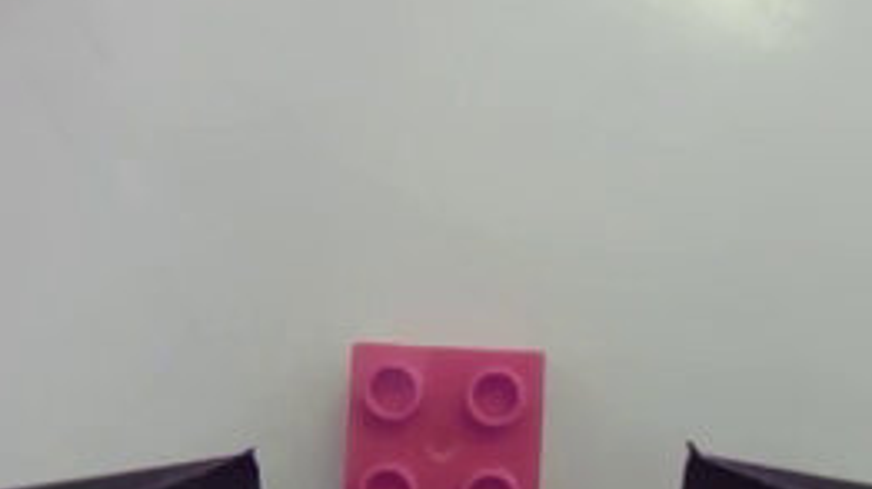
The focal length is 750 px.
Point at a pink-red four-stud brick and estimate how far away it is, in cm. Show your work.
Pixel: (447, 440)
Opposite edges: (344, 439), (540, 449)
Apparent span = sqrt((540 - 344)^2 + (449 - 439)^2) = 196 px
Real span ≈ 3.2 cm
Distance = focal length * real span / apparent span = 750 * 3.2 / 196 = 12.2 cm
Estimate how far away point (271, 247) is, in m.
0.143
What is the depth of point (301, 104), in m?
0.148
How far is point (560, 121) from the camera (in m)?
0.146
